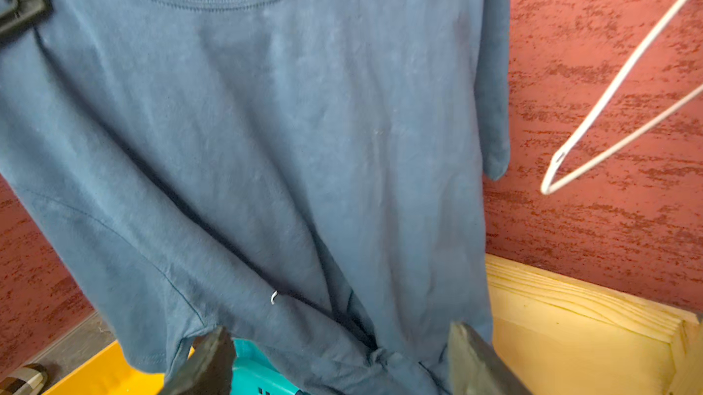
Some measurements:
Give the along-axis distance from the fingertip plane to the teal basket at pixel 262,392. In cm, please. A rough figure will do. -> 16 cm more.
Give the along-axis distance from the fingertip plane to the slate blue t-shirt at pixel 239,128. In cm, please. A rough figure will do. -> 16 cm more.
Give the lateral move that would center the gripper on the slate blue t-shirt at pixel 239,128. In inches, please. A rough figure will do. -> Maybe 3 in left.
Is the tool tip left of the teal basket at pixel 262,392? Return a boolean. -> false
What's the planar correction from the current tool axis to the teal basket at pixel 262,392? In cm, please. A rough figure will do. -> You'd move 8 cm left and 29 cm down.
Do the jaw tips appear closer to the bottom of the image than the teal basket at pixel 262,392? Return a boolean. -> False.
